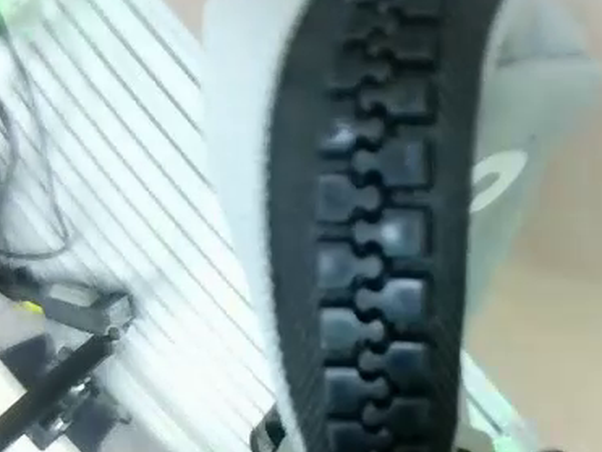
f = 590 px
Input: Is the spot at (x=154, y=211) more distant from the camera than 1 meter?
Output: no
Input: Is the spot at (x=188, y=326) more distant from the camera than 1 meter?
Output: no
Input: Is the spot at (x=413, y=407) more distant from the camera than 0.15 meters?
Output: no
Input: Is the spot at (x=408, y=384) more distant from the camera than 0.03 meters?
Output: yes
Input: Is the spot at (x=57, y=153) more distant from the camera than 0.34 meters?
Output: yes
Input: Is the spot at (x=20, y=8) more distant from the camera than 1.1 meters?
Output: no
